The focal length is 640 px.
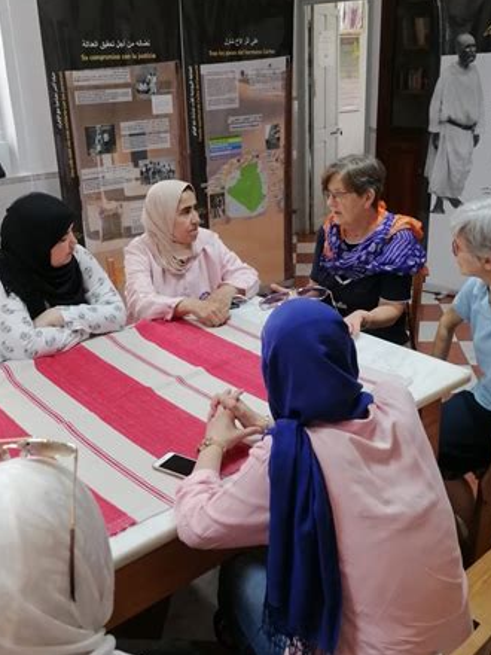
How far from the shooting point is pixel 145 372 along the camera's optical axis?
1681 mm

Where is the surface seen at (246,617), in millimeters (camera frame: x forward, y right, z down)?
(1311, 1, 585)

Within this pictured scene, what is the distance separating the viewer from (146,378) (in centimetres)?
165

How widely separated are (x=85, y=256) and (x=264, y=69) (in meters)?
2.26

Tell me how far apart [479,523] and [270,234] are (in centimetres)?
272

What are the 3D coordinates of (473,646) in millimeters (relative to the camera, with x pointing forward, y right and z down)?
(842, 296, 413)

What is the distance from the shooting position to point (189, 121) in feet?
11.8

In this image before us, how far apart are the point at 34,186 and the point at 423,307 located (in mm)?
2511

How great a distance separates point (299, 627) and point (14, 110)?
3.02m

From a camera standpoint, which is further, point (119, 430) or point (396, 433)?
point (119, 430)

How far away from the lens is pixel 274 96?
156 inches

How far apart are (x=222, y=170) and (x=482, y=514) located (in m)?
2.63

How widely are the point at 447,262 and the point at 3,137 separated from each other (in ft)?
9.33

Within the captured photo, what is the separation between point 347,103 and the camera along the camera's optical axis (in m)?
5.94

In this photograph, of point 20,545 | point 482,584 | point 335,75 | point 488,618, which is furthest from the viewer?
point 335,75

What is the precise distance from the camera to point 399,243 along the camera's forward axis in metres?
2.25

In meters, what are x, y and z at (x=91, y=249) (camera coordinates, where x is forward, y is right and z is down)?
(3.42, -0.83, -0.42)

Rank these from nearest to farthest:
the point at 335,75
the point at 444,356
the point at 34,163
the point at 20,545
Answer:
1. the point at 20,545
2. the point at 444,356
3. the point at 34,163
4. the point at 335,75

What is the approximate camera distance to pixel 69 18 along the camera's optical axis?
300 cm

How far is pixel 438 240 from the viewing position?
14.0 feet

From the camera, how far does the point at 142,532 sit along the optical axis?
44.6 inches

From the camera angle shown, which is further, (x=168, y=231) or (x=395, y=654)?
(x=168, y=231)
